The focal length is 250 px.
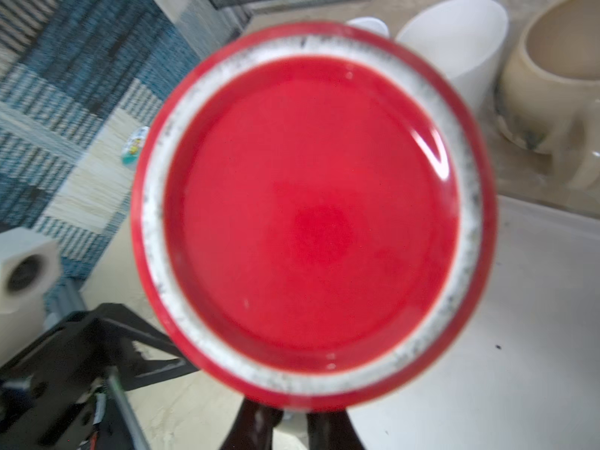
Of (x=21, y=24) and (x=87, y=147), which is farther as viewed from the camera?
(x=87, y=147)

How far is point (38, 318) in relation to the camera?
0.156 metres

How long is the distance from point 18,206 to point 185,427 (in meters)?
0.505

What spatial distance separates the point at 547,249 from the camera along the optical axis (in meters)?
0.217

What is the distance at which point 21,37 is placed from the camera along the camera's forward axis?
398 millimetres

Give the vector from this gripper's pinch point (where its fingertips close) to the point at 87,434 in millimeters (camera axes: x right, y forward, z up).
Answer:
(-135, 64, -77)

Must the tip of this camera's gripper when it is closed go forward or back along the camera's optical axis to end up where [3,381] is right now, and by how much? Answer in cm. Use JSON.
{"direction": "forward", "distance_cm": 3.2}

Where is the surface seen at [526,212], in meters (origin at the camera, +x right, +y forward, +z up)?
(0.198, 0.228, 0.011)

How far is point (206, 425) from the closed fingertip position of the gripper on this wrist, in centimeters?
28.1

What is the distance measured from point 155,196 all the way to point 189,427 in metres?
0.353

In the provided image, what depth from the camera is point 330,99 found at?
0.190 ft

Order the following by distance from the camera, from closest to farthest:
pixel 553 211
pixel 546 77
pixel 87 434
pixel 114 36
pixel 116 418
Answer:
1. pixel 87 434
2. pixel 546 77
3. pixel 553 211
4. pixel 116 418
5. pixel 114 36

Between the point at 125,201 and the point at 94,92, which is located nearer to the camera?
the point at 94,92

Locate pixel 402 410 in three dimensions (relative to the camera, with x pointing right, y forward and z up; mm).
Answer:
(87, 220, -148)

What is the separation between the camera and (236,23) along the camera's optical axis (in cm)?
63.9

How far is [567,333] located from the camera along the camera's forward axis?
0.640 feet

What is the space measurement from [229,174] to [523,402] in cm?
26.0

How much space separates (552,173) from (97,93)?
0.718 meters

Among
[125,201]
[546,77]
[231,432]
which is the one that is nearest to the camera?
[231,432]

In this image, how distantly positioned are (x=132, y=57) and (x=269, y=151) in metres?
0.654

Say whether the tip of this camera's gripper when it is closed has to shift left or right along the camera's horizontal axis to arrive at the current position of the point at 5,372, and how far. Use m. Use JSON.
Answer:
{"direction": "left", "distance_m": 0.156}

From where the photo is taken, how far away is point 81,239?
557mm

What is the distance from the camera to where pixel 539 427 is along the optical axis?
0.606 ft

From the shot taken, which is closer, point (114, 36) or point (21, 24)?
point (21, 24)

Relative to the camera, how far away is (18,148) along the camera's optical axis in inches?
17.26

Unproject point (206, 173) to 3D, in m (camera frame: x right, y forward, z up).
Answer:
(-0.023, 0.060, 0.012)

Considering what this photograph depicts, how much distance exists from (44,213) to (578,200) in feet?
2.638
